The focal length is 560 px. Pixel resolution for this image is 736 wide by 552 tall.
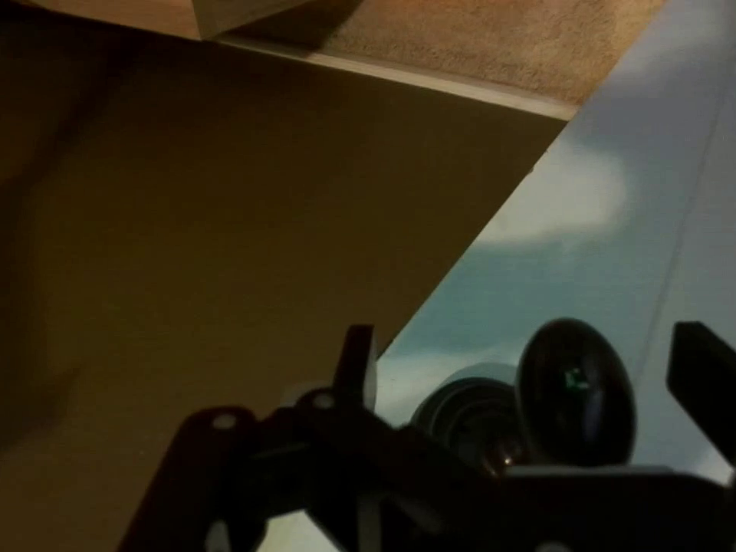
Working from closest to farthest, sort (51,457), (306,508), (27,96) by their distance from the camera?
(306,508) → (51,457) → (27,96)

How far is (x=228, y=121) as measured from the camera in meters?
0.901

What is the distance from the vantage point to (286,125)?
90.1cm

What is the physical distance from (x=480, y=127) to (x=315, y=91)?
298 mm

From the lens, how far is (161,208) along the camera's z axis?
2.386ft

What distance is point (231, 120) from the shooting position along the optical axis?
901 millimetres

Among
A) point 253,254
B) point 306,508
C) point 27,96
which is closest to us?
point 306,508

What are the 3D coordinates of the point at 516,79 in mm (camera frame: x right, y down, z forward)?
(271, -360, 1010)

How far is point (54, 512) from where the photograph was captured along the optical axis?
43.6cm

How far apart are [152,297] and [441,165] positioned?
0.434 meters

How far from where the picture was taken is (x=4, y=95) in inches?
36.74

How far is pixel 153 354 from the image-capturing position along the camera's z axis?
1.801 feet

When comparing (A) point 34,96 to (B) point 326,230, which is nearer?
(B) point 326,230

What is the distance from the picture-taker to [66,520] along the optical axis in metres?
0.431

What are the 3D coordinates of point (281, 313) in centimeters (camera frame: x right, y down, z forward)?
(-8.8, 3.9, 59.0)

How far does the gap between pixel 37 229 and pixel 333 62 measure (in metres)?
0.657

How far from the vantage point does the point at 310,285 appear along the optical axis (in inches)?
24.53

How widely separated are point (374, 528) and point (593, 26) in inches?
38.66

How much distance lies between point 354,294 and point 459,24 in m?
0.644

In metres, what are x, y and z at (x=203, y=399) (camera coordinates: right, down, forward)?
(-0.144, 0.109, 0.511)

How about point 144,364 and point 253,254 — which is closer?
point 144,364

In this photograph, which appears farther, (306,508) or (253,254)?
(253,254)

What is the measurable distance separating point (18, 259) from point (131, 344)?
0.194 m
